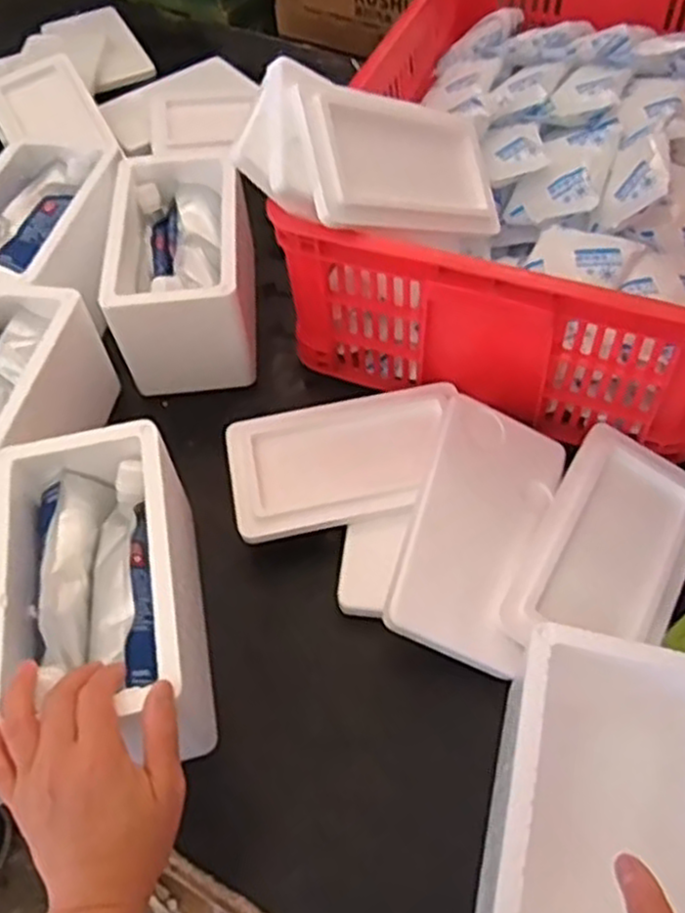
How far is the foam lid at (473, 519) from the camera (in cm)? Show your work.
Edge pixels: (518, 422), (446, 655)
Real size ≈ 20.5 cm
Apparent size = √((518 − 446)² + (655 − 422)²) = 244 px
Focal length ≈ 750 px
Depth = focal length × real size / apparent size = 750 × 20.5 / 244 = 63.0 cm
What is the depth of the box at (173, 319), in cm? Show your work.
Edge pixels: (173, 156), (181, 395)
Real size ≈ 25.1 cm
Apparent size = √((181 − 173)² + (395 − 156)²) = 239 px
Depth = focal length × real size / apparent size = 750 × 25.1 / 239 = 78.8 cm
